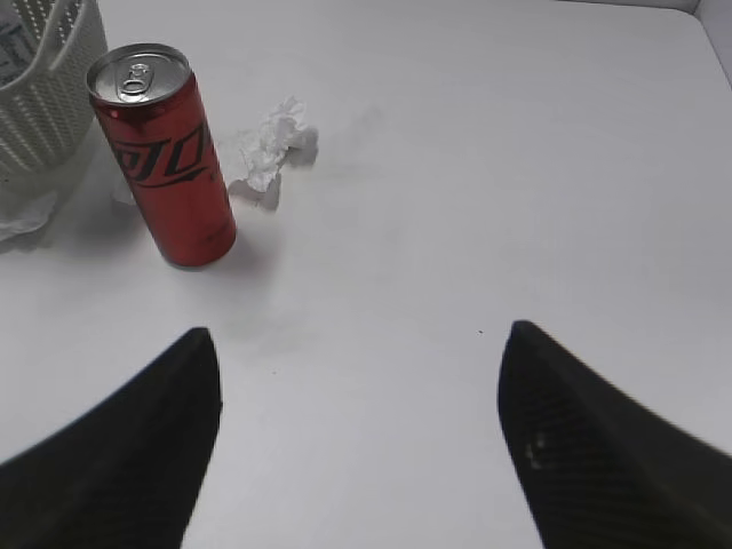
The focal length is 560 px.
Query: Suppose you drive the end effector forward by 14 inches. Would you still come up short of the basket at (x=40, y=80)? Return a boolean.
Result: false
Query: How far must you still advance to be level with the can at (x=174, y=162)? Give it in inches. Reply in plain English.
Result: About 8.2 inches along the axis.
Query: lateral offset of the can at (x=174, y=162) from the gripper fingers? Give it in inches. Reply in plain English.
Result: That's 3.9 inches to the left.
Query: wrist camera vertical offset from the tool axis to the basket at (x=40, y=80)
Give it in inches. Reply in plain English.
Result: Shift 1.0 inches up to line up.
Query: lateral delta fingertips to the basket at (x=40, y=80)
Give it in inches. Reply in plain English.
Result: Close to 7.6 inches to the left.
